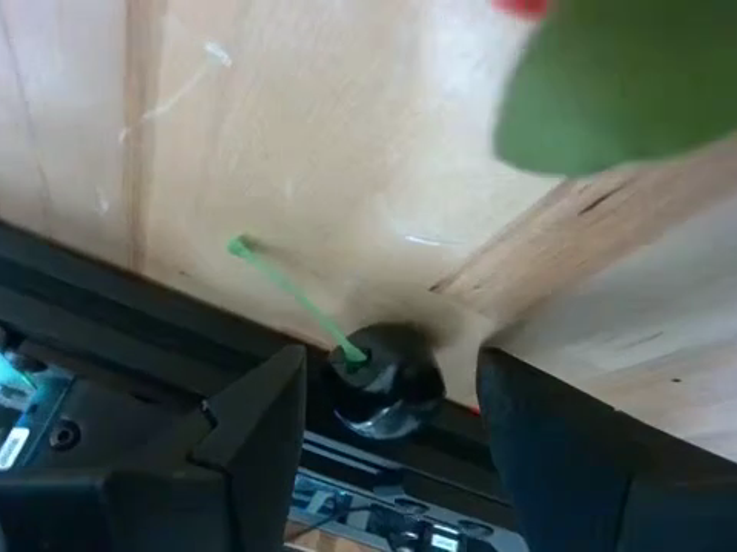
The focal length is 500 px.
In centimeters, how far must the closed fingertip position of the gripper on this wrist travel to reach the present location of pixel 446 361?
1.5

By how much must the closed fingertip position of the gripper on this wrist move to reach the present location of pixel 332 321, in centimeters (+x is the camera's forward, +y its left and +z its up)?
(0.4, 1.4, 1.0)

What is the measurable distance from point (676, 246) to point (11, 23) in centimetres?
9.4

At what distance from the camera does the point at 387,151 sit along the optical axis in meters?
0.067

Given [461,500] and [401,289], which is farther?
[461,500]

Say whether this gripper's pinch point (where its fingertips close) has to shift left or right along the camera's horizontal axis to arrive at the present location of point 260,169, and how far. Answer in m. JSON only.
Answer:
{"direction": "left", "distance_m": 0.022}

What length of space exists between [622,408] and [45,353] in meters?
0.135

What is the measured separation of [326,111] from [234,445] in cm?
4.4

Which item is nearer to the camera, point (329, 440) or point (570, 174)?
point (570, 174)

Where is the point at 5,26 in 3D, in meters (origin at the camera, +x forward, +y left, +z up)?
(0.063, 0.048, 0.033)

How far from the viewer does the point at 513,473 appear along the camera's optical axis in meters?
0.088

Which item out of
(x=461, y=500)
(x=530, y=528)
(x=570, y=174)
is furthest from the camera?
(x=461, y=500)

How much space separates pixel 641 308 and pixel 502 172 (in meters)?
0.038

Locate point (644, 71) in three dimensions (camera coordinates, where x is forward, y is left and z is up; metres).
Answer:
(0.050, -0.027, 0.020)

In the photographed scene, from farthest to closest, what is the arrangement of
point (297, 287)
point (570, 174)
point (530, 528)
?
point (297, 287) → point (530, 528) → point (570, 174)

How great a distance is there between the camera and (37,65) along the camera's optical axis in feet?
0.222

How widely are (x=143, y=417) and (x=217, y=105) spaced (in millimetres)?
74

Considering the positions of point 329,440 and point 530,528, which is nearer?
point 530,528

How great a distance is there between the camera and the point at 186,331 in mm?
116

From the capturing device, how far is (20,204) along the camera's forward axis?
103 mm

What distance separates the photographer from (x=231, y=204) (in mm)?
85

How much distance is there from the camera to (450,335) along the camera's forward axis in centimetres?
10.6

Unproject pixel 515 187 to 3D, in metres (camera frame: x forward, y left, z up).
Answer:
(0.067, -0.019, 0.012)

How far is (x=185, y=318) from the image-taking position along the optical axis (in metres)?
0.117

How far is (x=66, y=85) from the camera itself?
70 millimetres

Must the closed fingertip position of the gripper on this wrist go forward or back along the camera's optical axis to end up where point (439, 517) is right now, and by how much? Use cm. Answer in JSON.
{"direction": "forward", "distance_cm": 2.1}

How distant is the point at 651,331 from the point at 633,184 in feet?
0.123
